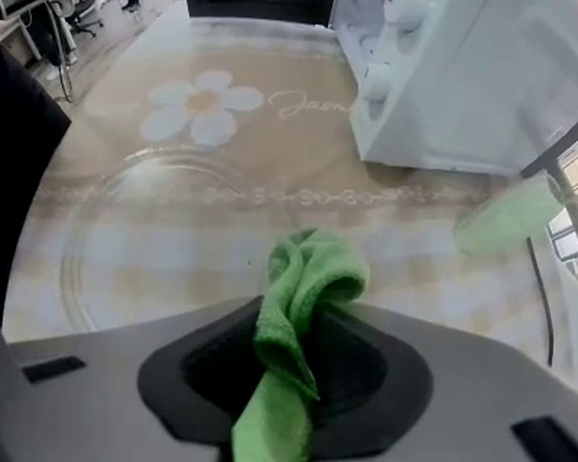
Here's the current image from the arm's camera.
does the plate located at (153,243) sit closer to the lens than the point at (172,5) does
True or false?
True
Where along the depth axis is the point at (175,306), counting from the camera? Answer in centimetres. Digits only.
18.0
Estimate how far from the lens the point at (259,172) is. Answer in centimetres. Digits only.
23.4
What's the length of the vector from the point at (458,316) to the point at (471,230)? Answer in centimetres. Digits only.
9.5
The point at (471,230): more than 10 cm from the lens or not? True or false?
True
